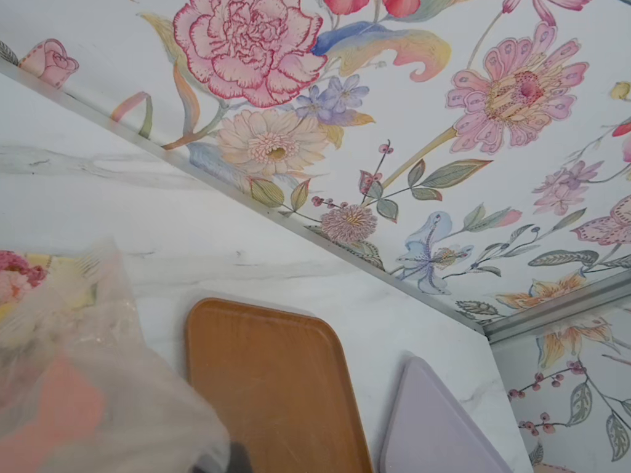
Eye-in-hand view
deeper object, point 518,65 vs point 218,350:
Point 518,65.
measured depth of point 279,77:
18.0 inches.
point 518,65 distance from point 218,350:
16.5 inches.
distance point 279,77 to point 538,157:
14.0 inches.
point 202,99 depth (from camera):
18.2 inches.
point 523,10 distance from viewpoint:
17.6 inches.
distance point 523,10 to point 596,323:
24.1 inches.
